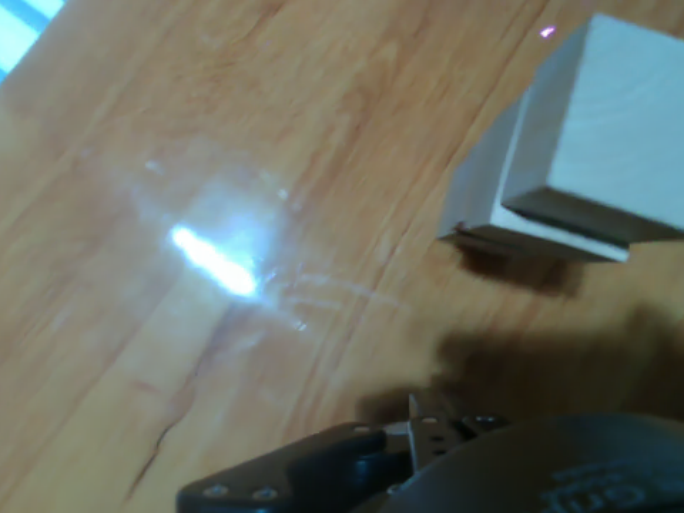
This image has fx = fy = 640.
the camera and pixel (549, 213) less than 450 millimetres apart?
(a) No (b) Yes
(b)
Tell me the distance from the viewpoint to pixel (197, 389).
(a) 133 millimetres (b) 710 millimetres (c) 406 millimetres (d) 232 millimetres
(c)
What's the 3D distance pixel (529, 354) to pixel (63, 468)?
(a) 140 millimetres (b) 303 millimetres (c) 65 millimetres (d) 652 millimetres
(b)
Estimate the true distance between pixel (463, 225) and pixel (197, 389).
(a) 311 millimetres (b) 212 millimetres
(b)
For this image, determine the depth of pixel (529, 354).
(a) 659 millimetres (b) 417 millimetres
(b)
